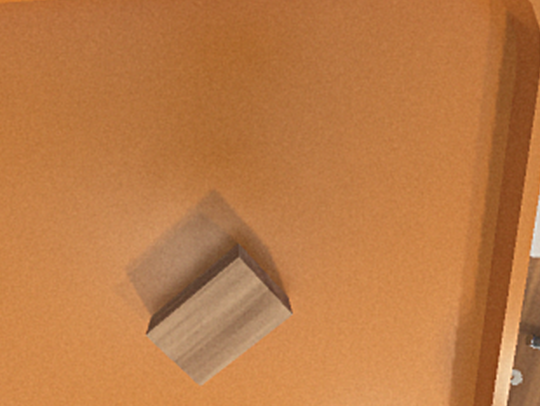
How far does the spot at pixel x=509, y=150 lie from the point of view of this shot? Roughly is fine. I'd estimate 16cm.
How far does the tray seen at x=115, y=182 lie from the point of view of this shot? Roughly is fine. I'd estimate 16cm.
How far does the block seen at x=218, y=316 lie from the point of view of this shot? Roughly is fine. I'd estimate 16cm.
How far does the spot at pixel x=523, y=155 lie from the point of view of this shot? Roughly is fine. I'd estimate 16cm.
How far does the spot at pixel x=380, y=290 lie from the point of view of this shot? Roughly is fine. I'd estimate 17cm.
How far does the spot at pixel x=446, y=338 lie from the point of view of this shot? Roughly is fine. I'd estimate 18cm.
